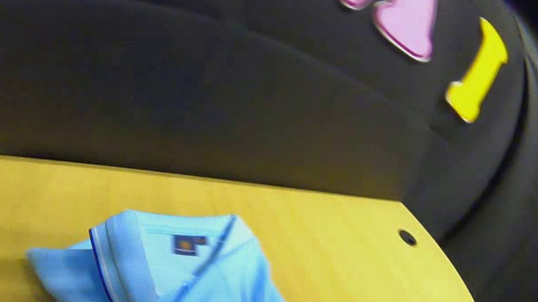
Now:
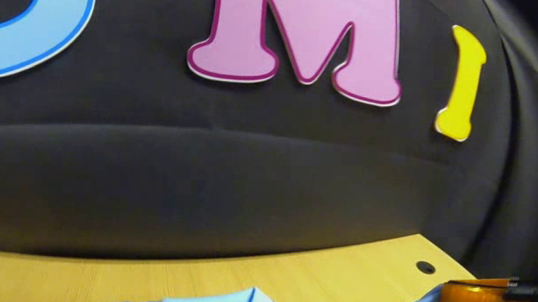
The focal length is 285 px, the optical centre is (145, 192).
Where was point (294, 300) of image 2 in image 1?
[276, 240]
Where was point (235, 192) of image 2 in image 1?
[231, 102]
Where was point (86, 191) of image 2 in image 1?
[51, 74]
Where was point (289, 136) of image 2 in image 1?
[309, 52]
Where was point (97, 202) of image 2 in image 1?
[63, 90]
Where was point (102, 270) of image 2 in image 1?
[58, 176]
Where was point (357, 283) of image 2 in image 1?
[340, 238]
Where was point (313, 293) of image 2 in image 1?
[295, 238]
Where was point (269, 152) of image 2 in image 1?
[281, 63]
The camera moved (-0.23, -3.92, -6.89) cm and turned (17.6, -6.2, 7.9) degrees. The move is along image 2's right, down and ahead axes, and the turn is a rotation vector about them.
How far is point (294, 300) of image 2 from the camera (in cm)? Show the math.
Same point in image 1: (276, 240)
Lens distortion: too large to triangulate
Estimated depth ≈ 36.5 cm
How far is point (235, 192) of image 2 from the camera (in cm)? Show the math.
Same point in image 1: (231, 102)
Lens distortion: too large to triangulate
Estimated depth ≈ 39.2 cm
